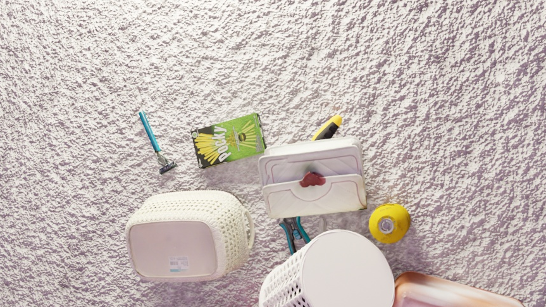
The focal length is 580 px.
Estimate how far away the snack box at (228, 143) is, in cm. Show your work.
Edge pixels: (194, 150), (262, 130)
Actual size ≈ 14.7 cm
Size in the image = √((262 − 194)² + (150 − 130)²) = 71 px
Distance = focal length × actual size ÷ size in the image = 580 × 14.7 ÷ 71 = 120.1 cm
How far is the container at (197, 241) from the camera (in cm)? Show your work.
Edge pixels: (126, 235), (254, 235)
Actual size ≈ 26.3 cm
Size in the image = 254 − 126 = 128 px
Distance = focal length × actual size ÷ size in the image = 580 × 26.3 ÷ 128 = 119.2 cm
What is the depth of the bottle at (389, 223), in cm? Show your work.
Edge pixels: (368, 223), (410, 223)
Actual size ≈ 7.8 cm
Size in the image = 410 − 368 = 42 px
Distance = focal length × actual size ÷ size in the image = 580 × 7.8 ÷ 42 = 107.7 cm
